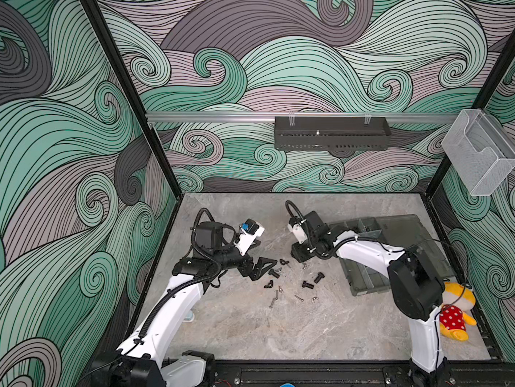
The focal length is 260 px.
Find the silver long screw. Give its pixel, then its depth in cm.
(277, 291), 92.9 cm
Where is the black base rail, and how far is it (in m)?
(473, 379), 0.768 m
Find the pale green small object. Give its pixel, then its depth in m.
(189, 318), 0.841 m
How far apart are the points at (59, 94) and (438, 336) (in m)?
1.055
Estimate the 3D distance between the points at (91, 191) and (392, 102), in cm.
100.4
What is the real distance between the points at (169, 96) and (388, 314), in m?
1.061
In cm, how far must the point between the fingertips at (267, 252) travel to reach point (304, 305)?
25.1
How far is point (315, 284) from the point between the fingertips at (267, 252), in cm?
25.8
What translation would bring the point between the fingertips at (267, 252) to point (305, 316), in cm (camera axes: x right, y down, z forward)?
11.6, 22.3, 8.5
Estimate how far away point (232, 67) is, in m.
0.853
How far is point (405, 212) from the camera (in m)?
1.172
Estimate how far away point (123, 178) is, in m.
0.879
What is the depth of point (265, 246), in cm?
105.3
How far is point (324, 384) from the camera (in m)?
0.758
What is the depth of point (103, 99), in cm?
78.9
